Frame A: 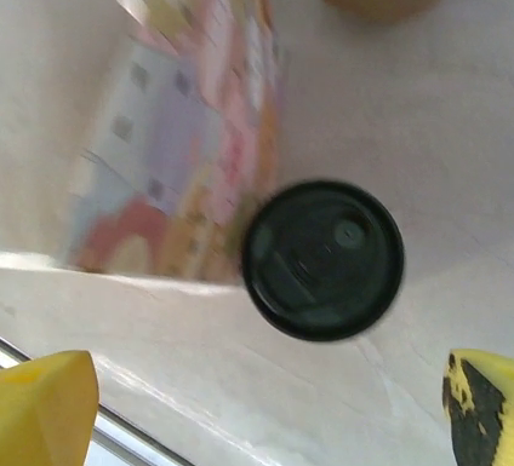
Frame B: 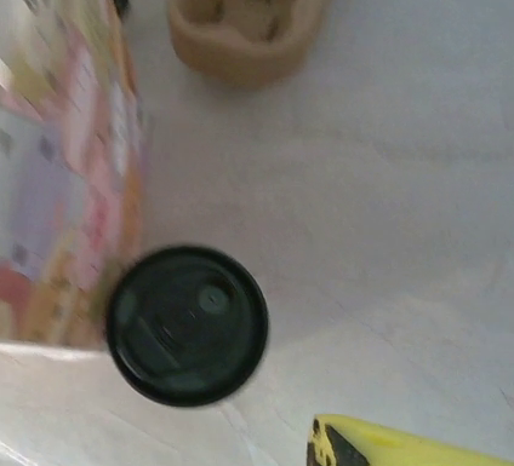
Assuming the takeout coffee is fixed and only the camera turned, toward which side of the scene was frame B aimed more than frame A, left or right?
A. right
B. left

A

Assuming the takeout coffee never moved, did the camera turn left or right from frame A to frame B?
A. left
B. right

B

